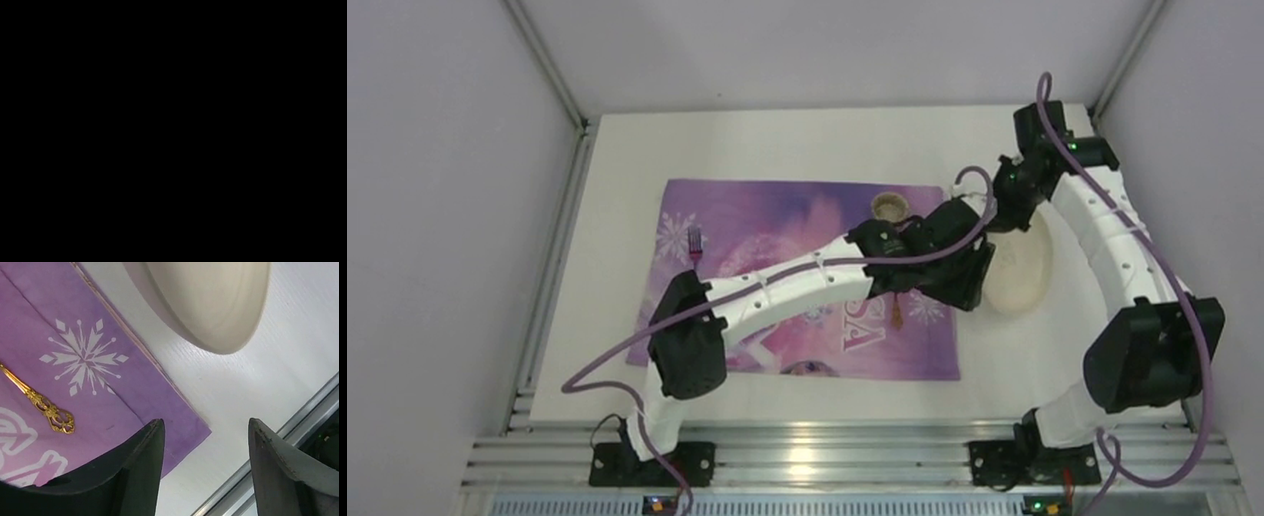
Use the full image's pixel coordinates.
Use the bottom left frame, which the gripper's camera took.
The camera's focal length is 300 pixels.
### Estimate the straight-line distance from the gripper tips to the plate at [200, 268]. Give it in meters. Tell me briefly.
From the end effector fingertips to the plate at [200, 268] it is 0.095m.

